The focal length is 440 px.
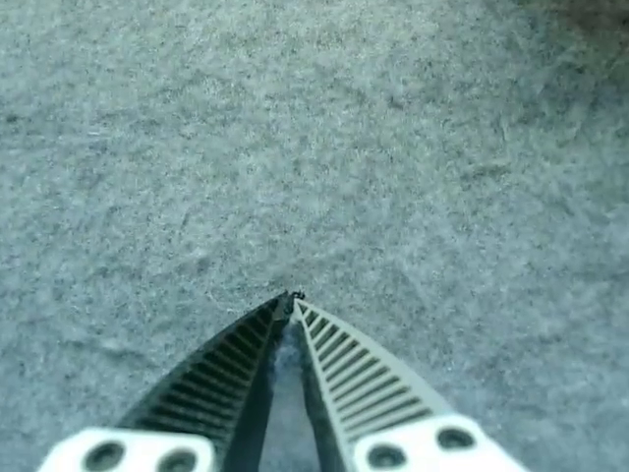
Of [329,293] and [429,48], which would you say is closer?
[329,293]

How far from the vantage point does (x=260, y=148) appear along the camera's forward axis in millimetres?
175

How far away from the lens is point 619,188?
15.6 centimetres

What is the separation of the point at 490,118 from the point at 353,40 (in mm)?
65

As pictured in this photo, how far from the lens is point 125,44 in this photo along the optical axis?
0.20 meters

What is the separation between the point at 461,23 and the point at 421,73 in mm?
29

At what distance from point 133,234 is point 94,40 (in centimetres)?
9.7

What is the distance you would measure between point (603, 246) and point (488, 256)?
38 mm

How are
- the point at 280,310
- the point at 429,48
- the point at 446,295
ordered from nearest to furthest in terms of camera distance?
the point at 280,310, the point at 446,295, the point at 429,48

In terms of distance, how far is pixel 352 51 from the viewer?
0.18 metres

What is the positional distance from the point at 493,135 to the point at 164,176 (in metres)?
0.13

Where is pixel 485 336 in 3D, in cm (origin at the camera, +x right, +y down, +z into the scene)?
(5.6, 3.3, 14.6)

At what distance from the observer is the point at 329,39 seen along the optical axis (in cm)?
18.7

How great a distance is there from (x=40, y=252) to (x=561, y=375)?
0.623ft

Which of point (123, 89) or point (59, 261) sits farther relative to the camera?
point (123, 89)

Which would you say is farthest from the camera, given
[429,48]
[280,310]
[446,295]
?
[429,48]

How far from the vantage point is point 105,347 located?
15.9 cm

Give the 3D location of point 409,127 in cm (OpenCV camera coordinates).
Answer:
(3.7, -4.2, 17.1)

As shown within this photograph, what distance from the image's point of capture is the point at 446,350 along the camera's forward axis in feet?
0.48

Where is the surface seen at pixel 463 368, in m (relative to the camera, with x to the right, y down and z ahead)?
(0.048, 0.043, 0.144)

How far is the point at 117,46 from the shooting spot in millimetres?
198

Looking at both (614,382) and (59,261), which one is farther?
(59,261)

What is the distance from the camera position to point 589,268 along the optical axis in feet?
0.49
